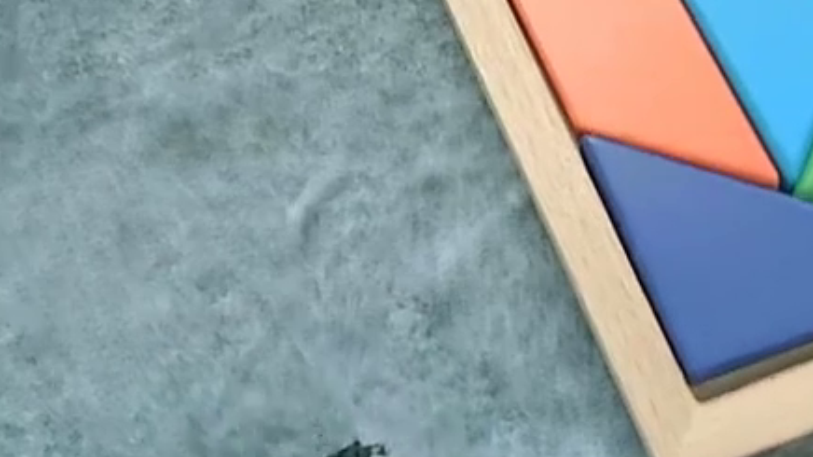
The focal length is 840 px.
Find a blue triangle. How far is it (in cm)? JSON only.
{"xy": [754, 271], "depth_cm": 13.4}
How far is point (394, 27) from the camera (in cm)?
17.0
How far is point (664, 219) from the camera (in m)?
0.139
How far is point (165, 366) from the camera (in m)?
0.165
